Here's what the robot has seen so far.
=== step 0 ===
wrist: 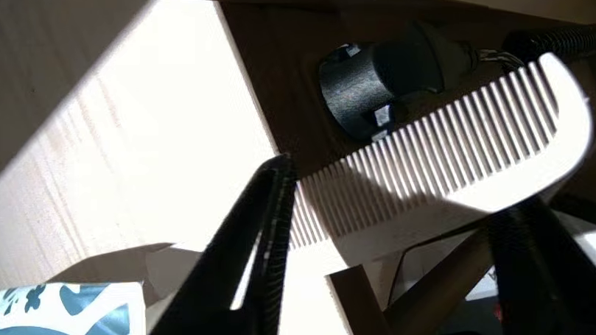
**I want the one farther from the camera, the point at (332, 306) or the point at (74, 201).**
point at (74, 201)

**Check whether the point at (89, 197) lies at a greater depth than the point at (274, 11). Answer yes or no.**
Yes

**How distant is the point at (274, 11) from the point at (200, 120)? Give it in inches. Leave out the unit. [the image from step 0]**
1.8

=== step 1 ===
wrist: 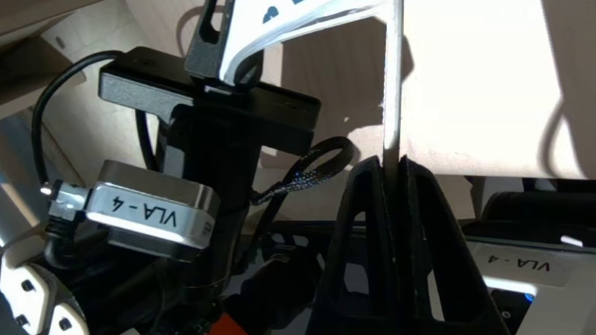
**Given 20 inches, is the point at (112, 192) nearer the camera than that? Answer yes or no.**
Yes

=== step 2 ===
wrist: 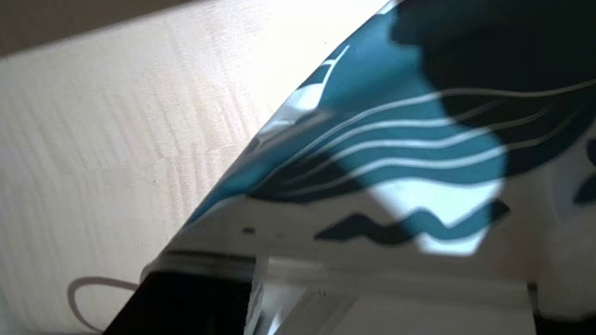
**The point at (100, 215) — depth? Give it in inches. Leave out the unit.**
13.0

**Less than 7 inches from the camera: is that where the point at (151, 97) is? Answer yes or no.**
No

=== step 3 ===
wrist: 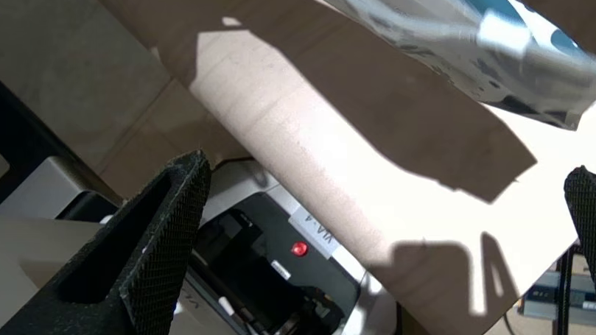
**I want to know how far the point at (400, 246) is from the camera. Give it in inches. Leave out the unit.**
12.2

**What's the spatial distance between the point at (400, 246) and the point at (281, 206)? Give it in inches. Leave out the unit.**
23.5

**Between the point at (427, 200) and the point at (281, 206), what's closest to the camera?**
point at (427, 200)

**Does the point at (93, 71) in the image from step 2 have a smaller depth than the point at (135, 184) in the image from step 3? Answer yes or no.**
Yes

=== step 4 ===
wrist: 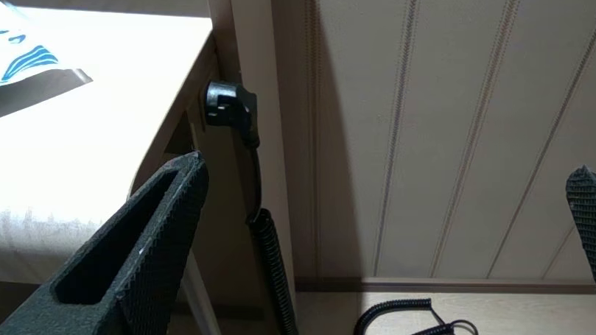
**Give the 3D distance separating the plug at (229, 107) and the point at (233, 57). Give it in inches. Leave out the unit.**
1.8

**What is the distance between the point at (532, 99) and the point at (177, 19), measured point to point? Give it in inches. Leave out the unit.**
21.4

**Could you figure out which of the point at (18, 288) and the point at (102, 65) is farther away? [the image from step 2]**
point at (18, 288)

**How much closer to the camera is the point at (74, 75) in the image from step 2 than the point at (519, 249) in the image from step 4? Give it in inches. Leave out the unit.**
26.6

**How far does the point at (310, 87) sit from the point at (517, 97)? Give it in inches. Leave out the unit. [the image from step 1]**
6.1

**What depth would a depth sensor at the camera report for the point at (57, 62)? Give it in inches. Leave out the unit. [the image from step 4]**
13.4

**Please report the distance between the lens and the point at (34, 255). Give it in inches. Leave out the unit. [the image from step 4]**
11.6

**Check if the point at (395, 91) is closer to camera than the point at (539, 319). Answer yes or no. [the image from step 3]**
Yes

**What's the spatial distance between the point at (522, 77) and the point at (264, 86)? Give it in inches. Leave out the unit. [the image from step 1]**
5.6

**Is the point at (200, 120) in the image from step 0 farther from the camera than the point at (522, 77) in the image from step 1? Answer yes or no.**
No

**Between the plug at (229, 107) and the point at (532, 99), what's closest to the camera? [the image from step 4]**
plug at (229, 107)

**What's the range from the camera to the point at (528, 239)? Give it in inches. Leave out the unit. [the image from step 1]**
17.1

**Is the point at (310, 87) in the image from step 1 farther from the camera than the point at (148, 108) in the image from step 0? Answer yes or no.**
Yes

